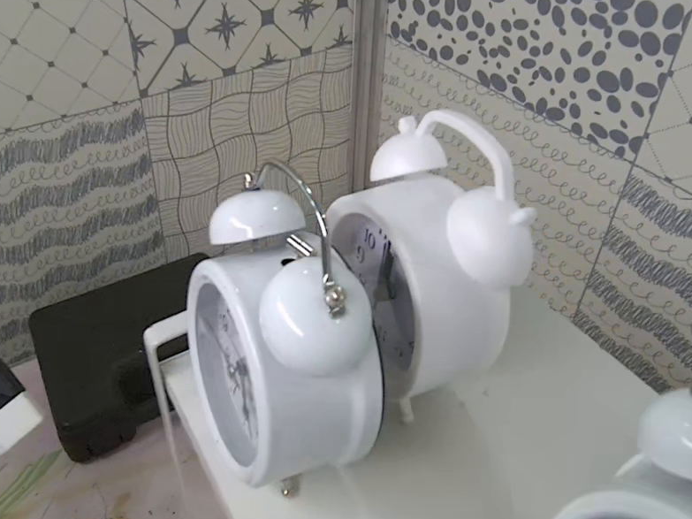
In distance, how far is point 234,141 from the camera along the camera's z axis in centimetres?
78.7

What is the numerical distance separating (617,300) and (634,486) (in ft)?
1.75

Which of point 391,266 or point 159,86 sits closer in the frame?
point 391,266

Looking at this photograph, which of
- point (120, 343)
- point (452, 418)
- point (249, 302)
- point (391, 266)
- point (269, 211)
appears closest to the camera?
point (249, 302)

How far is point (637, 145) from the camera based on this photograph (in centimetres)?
58.2

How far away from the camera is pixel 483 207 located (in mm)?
221

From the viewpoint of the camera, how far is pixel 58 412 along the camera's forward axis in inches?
22.75

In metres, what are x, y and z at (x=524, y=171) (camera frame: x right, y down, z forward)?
(0.200, -0.093, 0.699)

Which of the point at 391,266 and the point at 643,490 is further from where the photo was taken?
the point at 391,266

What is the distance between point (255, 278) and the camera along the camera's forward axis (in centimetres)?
19.8

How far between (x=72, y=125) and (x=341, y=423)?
57.1 centimetres

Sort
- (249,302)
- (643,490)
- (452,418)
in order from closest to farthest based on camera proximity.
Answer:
(643,490) < (249,302) < (452,418)

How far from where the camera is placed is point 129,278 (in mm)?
725

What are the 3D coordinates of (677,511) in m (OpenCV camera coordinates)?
(0.081, 0.058, 0.152)

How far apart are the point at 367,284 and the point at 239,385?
0.248ft

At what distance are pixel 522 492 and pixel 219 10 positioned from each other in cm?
60.9

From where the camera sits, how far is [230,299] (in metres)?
0.20

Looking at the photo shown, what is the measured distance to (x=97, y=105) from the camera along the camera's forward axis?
2.139 feet

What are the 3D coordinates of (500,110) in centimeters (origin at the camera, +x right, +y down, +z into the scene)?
(17.4, -15.9, 70.1)

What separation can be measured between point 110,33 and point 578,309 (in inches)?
23.36

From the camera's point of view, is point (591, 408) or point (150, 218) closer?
point (591, 408)

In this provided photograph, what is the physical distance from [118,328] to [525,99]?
51.3 centimetres

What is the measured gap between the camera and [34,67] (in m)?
0.59
